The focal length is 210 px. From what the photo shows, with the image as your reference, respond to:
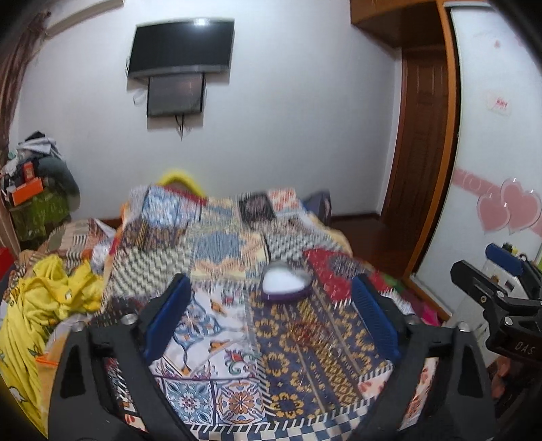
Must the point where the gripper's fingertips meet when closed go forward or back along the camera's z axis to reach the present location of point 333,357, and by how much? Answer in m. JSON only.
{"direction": "forward", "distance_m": 0.118}

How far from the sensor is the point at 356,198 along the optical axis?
6.692 feet

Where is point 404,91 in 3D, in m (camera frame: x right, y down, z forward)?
(1.370, -1.315, 1.528)

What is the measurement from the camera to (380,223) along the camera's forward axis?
2.107 meters

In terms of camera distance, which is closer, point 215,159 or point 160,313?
point 160,313

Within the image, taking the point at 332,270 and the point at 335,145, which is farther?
the point at 335,145

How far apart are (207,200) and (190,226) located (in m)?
0.269

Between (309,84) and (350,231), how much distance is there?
141.0 cm

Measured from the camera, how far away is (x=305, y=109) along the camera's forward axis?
4.866 ft

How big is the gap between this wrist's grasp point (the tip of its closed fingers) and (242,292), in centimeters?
28.1

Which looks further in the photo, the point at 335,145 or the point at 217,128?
the point at 335,145

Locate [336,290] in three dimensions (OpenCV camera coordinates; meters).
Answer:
(0.130, 0.143, 0.385)

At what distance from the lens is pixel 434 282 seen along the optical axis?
0.960 m

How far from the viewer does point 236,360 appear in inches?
8.81

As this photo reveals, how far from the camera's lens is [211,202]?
0.899m

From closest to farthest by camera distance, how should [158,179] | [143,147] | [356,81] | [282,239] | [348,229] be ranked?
[282,239] < [143,147] < [158,179] < [356,81] < [348,229]

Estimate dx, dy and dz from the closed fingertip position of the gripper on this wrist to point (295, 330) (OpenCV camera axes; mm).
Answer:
(39, 147, 171)

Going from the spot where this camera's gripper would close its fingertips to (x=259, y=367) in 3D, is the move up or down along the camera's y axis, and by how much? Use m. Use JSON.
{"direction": "down", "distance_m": 0.163}

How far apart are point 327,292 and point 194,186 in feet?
4.343

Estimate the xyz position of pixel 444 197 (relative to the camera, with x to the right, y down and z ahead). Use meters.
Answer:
(1.006, -0.119, 0.900)

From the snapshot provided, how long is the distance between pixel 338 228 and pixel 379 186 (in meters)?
0.715

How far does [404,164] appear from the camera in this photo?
1.735 meters

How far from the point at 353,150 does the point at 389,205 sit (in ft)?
2.458

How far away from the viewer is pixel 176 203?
70.0cm

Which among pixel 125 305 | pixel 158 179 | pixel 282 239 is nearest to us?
pixel 125 305

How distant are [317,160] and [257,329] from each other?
1617 mm

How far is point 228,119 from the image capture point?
4.437 feet
